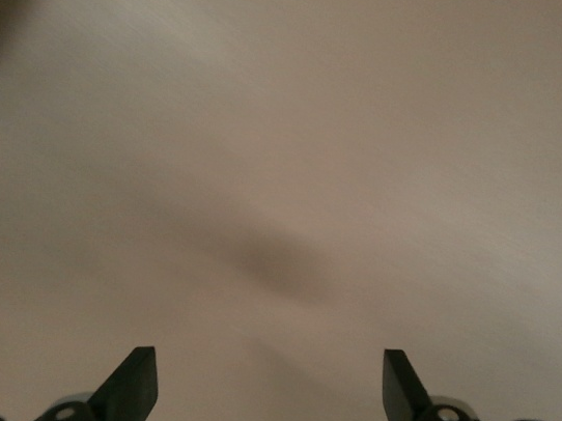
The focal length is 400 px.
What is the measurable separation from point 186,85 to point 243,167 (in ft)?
0.164

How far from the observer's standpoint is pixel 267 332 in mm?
221

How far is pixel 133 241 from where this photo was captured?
0.217m

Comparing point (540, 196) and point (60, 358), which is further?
point (60, 358)

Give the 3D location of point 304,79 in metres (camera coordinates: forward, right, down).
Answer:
(0.204, 0.012, -0.066)

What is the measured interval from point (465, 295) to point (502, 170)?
6.9cm

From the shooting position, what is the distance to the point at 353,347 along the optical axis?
0.220m

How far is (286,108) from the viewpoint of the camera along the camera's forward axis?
0.206 m

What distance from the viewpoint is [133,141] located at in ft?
0.692

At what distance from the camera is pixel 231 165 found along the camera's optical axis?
0.690ft

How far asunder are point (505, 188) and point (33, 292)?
0.261 metres

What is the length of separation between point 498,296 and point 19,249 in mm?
262

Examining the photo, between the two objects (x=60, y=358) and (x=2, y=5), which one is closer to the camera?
(x=2, y=5)

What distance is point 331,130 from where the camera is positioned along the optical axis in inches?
8.11

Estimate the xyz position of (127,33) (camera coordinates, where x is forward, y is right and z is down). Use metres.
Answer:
(0.205, -0.077, -0.088)

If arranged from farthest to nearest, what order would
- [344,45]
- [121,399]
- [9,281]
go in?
[9,281], [344,45], [121,399]

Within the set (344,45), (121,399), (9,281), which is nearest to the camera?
(121,399)

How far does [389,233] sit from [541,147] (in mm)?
90

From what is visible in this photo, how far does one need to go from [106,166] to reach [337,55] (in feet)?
0.433

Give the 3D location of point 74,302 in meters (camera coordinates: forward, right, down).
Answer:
(0.223, -0.114, 0.051)

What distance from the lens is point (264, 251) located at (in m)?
0.215

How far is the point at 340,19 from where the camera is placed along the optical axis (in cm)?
20.0
